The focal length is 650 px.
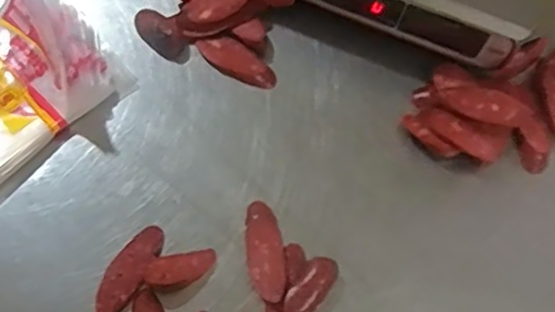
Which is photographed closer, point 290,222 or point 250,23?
point 290,222

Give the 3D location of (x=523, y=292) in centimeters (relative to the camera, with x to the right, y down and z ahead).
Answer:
(26.2, 14.7, 71.8)

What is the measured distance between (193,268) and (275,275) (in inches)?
3.44

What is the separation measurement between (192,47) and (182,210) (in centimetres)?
20.1

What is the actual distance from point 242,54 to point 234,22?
0.04 meters

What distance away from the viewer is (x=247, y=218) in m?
0.71

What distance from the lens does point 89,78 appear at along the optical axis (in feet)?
2.32

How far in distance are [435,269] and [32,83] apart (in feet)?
1.61

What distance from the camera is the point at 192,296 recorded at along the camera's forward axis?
678mm

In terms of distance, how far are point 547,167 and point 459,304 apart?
0.19 m

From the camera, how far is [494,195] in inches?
29.51

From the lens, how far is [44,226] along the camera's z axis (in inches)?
26.89

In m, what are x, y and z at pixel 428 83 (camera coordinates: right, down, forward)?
(0.171, -0.083, 0.775)

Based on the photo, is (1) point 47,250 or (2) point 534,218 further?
(2) point 534,218

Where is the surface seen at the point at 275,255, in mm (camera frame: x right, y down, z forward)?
(-4, 106, 682)

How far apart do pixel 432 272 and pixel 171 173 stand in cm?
30.6

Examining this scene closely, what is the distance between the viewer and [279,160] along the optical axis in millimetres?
739

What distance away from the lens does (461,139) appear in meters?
0.74

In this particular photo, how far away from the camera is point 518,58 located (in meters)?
0.77

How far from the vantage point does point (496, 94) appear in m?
0.75

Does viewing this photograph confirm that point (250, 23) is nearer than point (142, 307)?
No
